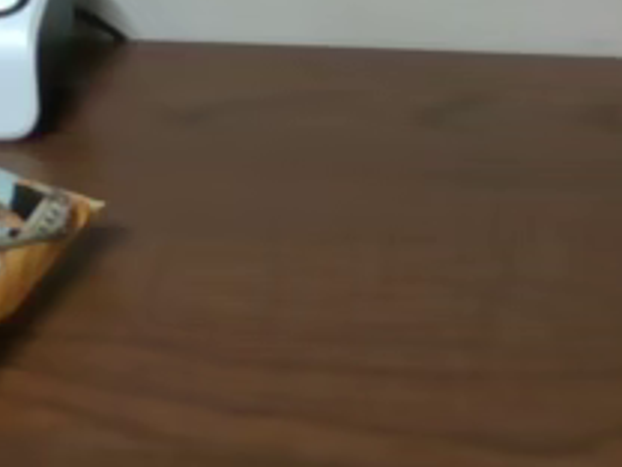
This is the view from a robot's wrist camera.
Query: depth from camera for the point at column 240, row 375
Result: 35.7 cm
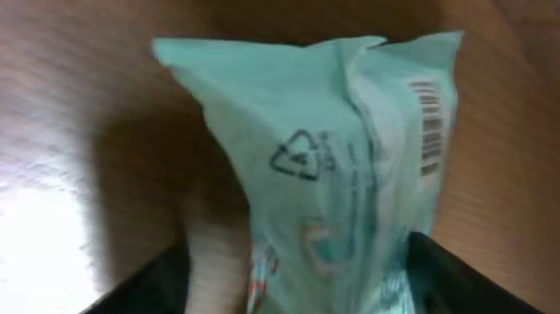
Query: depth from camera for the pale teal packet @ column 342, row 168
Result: 7.2 cm
